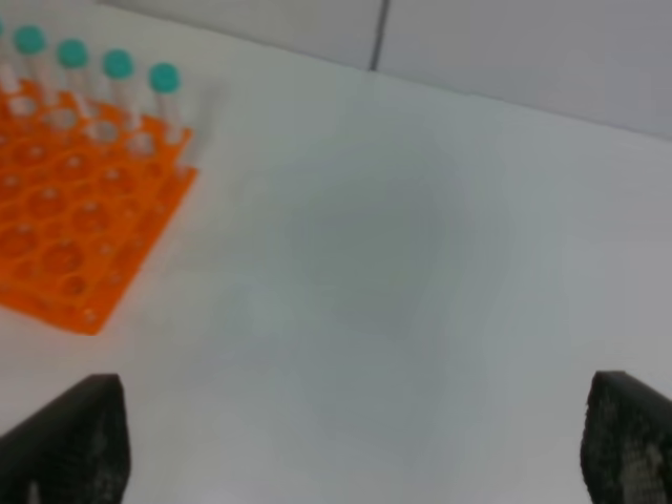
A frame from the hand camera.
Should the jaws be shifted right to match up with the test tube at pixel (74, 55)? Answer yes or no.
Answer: No
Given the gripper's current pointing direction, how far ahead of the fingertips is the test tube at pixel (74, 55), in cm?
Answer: 37.8
